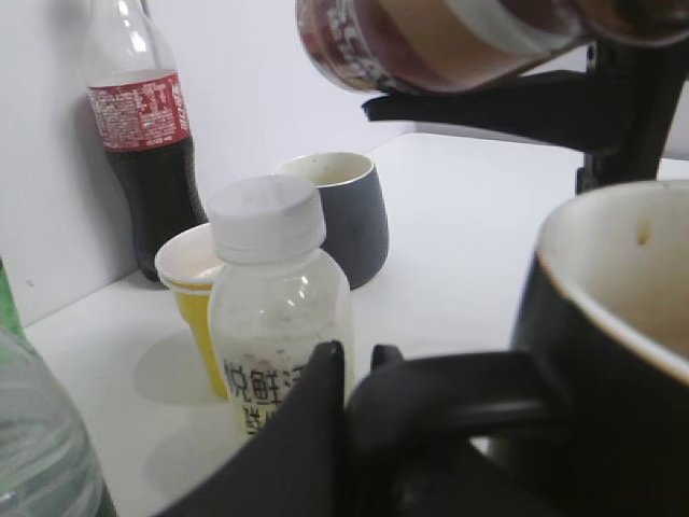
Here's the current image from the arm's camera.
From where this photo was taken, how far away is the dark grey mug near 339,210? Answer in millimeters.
Approx. 363 mm
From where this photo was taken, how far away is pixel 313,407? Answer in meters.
Approx. 0.088 m
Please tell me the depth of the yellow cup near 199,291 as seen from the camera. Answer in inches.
Approx. 10.4 in
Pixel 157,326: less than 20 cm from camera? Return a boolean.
False
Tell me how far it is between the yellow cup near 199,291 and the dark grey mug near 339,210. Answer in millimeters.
Approx. 128 mm
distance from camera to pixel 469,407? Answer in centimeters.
Approx. 6.8 cm
